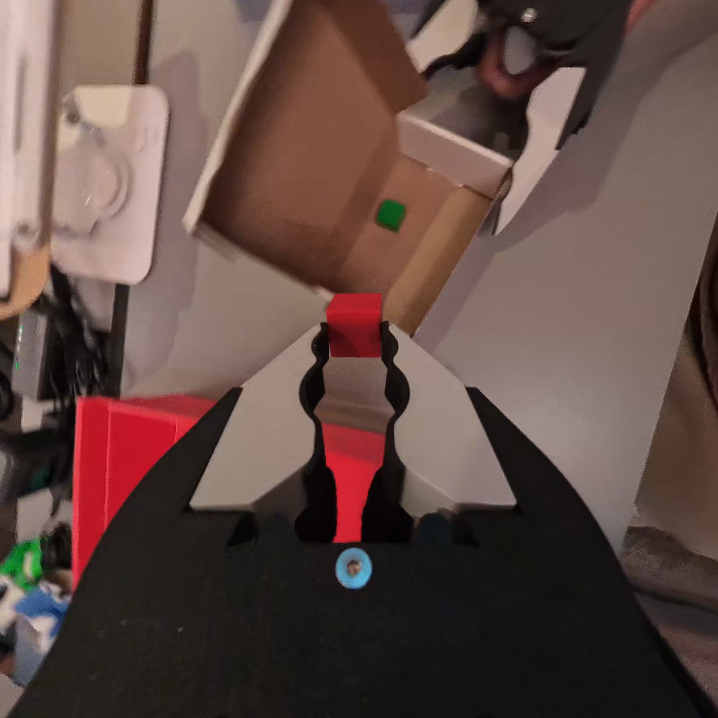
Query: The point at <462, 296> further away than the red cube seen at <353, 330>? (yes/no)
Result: yes
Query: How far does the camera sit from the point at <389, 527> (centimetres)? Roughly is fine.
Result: Roughly 30 cm.
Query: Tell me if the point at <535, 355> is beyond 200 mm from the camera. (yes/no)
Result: yes
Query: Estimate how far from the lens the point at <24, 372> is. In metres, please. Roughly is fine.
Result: Close to 0.41 m.
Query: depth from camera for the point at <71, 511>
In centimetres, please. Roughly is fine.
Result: About 44 cm.
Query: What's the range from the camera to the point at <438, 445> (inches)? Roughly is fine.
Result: It's 3 in away.
